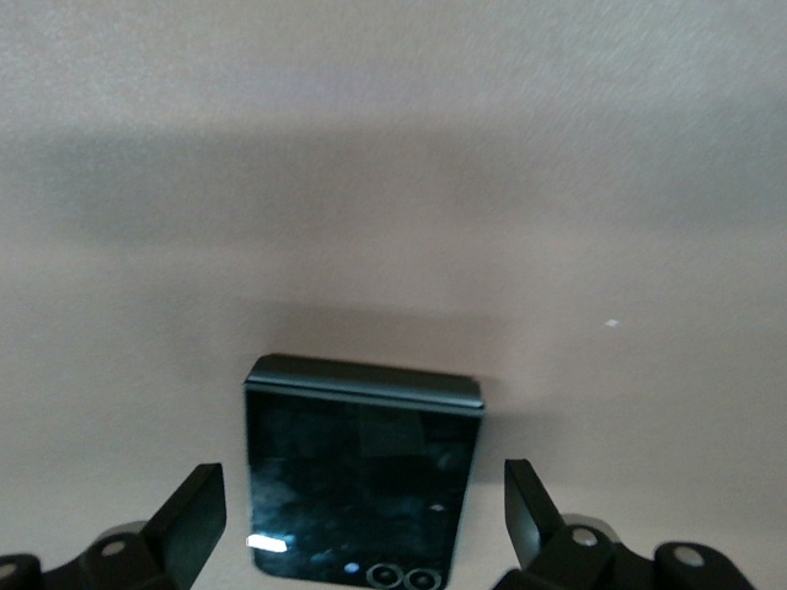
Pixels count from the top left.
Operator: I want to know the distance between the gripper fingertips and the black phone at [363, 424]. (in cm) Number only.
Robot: 2.9
